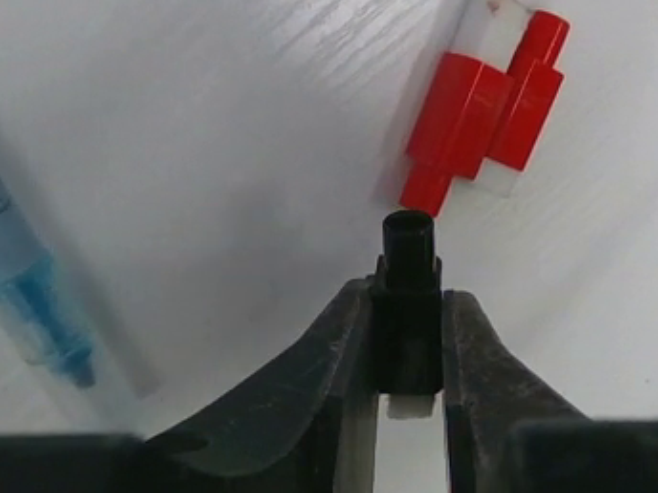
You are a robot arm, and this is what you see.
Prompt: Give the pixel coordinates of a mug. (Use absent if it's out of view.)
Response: absent

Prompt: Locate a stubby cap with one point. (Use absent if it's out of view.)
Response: (406, 268)

